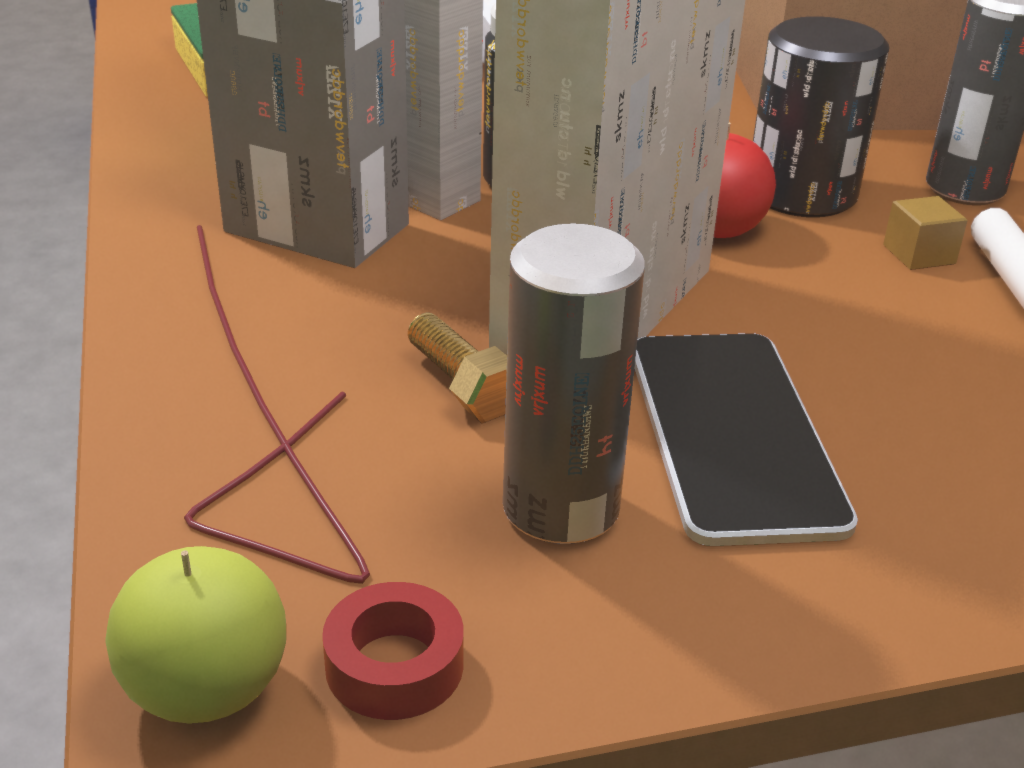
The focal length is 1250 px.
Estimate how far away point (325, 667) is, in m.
0.478
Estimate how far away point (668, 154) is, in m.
0.631
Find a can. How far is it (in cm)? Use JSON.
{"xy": [569, 379], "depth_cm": 49.5}
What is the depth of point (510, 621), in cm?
51.1
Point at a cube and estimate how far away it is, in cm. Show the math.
Pixel: (924, 232)
Endpoints: (888, 224), (961, 241)
Size in pixels = sqrt((961 - 888)**2 + (241 - 224)**2) = 75 px
Physical size ~ 4.4 cm
Distance from the camera = focal length * physical size / size in pixels = 1250 * 4.4 / 75 = 73.3 cm
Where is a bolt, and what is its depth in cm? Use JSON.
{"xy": [464, 366], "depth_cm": 61.2}
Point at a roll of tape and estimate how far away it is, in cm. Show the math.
Pixel: (397, 680)
Endpoints: (323, 651), (463, 651)
Size in pixels = 463 - 323 = 140 px
Physical size ~ 5.2 cm
Distance from the camera = focal length * physical size / size in pixels = 1250 * 5.2 / 140 = 46.4 cm
